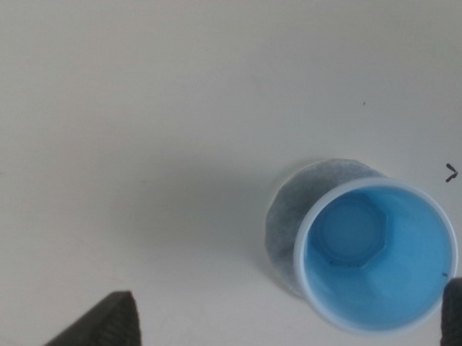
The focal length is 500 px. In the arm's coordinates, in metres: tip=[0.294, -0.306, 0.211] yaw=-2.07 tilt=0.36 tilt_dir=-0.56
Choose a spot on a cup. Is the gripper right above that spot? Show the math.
Cup: pixel (360, 241)
Spot straight below the gripper: (284, 242)
Offset right in the picture ≈ 0.043 m
Offset up in the picture ≈ 0.000 m
Picture right, in the arm's axes = (cos(yaw), sin(yaw)) = (cos(-2.07), sin(-2.07)) = (-0.479, -0.878)
Picture up, in the arm's axes = (-sin(yaw), cos(yaw)) = (0.878, -0.479)
Move = offset right · picture right + offset up · picture up = 0.043 · (-0.479, -0.878) + 0.000 · (0.878, -0.479) = (-0.021, -0.038) m
New position = tip + move = (0.294, -0.306) + (-0.021, -0.038) = (0.273, -0.344) m
Length of the move = √((-0.021)² + (-0.038)²) = 0.043 m
Lined up (within 0.02 m)? 0.043 ≥ 0.02, so no
